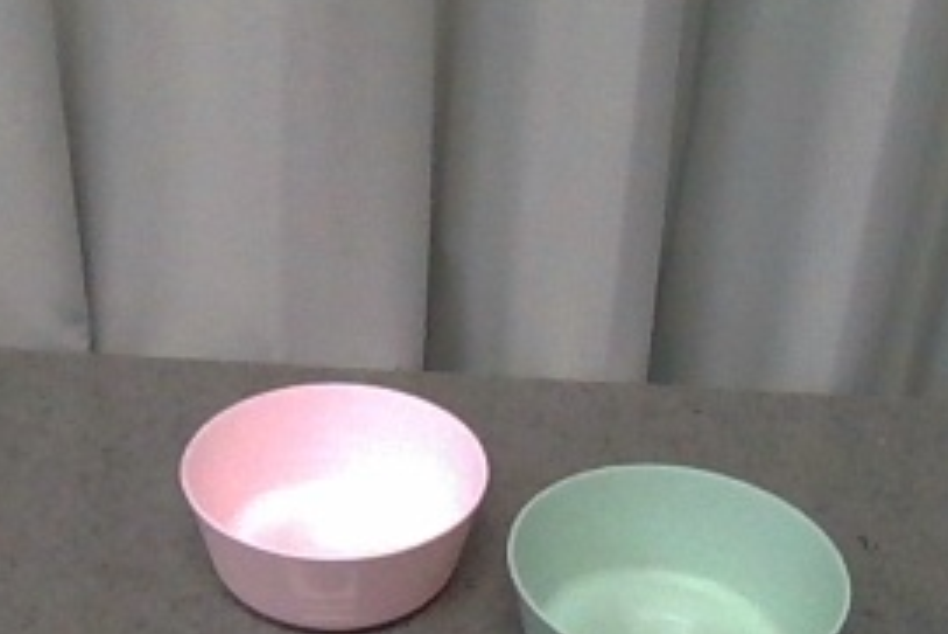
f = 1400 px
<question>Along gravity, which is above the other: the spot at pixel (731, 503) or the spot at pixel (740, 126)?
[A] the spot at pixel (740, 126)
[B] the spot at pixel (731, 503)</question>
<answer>A</answer>
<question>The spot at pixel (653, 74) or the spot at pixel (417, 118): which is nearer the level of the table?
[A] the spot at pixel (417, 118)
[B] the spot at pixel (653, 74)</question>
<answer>A</answer>
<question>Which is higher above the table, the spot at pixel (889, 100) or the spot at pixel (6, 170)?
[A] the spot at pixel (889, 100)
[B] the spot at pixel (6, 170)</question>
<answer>A</answer>
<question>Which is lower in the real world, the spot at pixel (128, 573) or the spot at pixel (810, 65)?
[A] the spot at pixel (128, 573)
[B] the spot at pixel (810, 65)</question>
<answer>A</answer>
